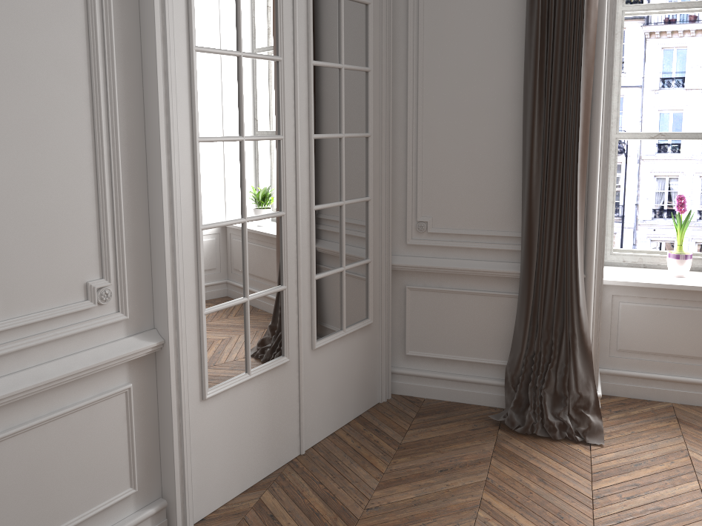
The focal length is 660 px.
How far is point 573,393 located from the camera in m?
3.41

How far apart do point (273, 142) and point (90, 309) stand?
3.37 ft

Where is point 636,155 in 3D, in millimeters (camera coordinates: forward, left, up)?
(6442, -2839, 1073)

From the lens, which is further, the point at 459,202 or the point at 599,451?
the point at 459,202

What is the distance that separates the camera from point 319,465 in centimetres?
310

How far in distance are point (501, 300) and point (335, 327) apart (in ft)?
3.10

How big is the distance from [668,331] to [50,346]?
3.15 m

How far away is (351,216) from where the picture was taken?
3328 millimetres

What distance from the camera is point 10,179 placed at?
1.93 metres

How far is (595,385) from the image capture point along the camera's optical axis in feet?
11.2

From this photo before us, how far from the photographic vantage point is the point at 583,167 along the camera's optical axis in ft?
10.5

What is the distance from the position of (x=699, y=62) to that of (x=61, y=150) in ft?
19.9

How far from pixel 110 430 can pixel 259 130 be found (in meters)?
1.27

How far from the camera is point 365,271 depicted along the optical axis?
11.5 ft

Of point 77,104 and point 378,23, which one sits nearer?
point 77,104

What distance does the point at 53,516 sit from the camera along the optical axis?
2.19 meters

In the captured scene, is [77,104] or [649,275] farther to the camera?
[649,275]

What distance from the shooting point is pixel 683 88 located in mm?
6207

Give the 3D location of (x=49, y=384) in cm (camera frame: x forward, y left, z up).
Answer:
(207, 94, -37)

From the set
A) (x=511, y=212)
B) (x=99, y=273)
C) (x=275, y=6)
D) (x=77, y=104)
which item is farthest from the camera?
(x=511, y=212)

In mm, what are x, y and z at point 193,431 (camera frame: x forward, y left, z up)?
(2599, 612, -650)

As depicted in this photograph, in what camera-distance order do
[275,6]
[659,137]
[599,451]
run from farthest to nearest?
[659,137], [599,451], [275,6]

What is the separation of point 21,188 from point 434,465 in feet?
6.97
